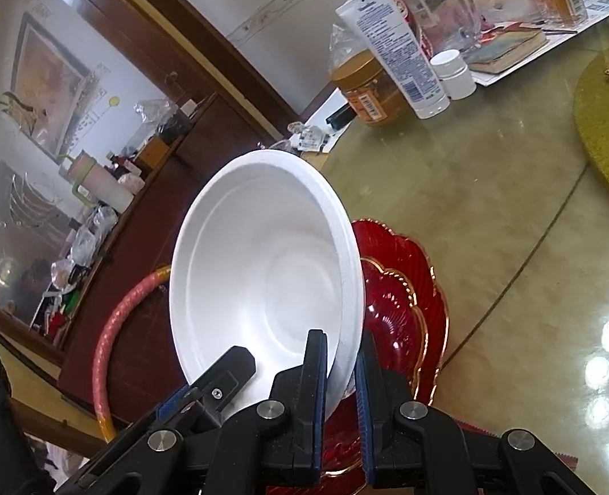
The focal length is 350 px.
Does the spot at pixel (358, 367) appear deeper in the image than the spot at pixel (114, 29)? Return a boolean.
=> false
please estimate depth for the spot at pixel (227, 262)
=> 194 millimetres
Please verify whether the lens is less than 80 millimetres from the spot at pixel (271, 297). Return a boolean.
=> false
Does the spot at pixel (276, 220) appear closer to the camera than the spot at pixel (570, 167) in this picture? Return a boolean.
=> true
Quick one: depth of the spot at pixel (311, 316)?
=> 171 millimetres
